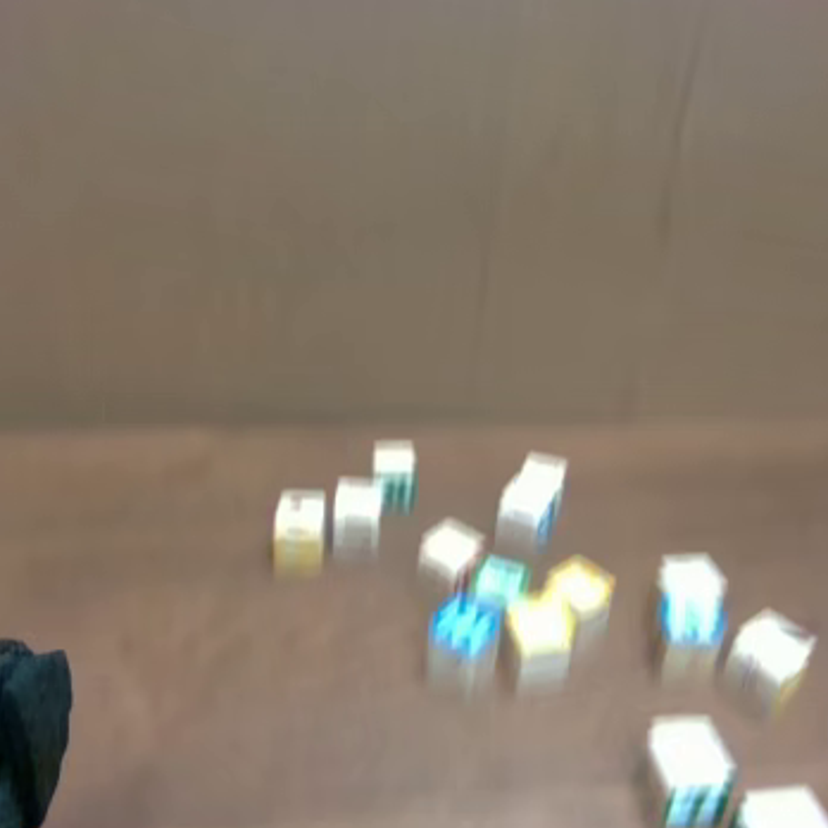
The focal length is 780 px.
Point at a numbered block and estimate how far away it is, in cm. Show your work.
Position in the image: (764, 665)
Edges: (741, 699), (791, 624)
Size in the image = √((791 − 741)² + (699 − 624)²) = 90 px
Physical size ≈ 5.0 cm
Distance = focal length × physical size / size in the image = 780 × 5.0 / 90 = 43.3 cm
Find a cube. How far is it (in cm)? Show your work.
Position in the image: (300, 510)
Edges: (299, 491), (299, 574)
Size in the image = 574 − 491 = 83 px
Physical size ≈ 5.4 cm
Distance = focal length × physical size / size in the image = 780 × 5.4 / 83 = 50.7 cm
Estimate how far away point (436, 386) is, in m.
0.687
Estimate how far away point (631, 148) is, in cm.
61.1
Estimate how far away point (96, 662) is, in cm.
41.9
